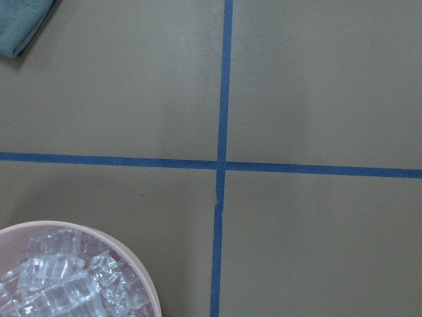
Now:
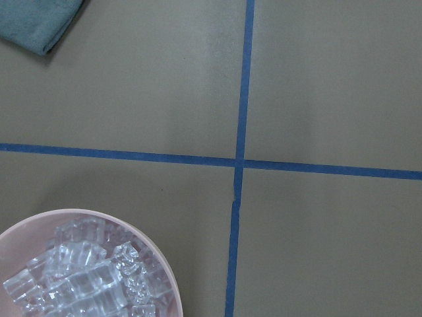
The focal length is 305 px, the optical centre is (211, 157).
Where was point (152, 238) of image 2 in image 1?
[133, 246]
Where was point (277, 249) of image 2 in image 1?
[262, 252]
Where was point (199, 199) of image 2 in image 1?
[181, 203]
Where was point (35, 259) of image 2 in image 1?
[10, 273]
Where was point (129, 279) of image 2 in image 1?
[107, 291]
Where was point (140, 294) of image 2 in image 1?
[119, 305]
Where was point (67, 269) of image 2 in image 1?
[42, 282]
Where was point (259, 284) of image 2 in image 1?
[244, 289]
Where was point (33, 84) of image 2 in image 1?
[4, 88]
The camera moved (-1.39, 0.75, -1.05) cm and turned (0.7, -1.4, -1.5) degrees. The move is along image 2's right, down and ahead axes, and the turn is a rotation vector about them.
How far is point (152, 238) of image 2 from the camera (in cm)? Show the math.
Same point in image 1: (133, 246)
Lens distortion: small
Corrected for the turn = (133, 246) rotated by (-0.7, 1.4, 1.5) degrees = (138, 248)
Parallax in x = 138 - 152 = -14 px
Pixels from centre = 138 - 211 = -73 px
Depth = (focal length · move right - pixels from centre · move ahead) / parallax = (305 · (-1.39) - (-73) · (-1.05)) / (-14) = (-423.95 - 76.65) / (-14) = -500.6 / (-14) = 35.8 cm
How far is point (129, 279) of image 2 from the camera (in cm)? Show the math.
Same point in image 1: (107, 291)
Lens distortion: small
Corrected for the turn = (107, 291) rotated by (-0.7, 1.4, 1.5) degrees = (111, 292)
Parallax in x = 111 - 129 = -18 px
Pixels from centre = 111 - 211 = -100 px
Depth = (focal length · move right - pixels from centre · move ahead) / parallax = (305 · (-1.39) - (-100) · (-1.05)) / (-18) = (-423.95 - 105) / (-18) = -528.95 / (-18) = 29.4 cm
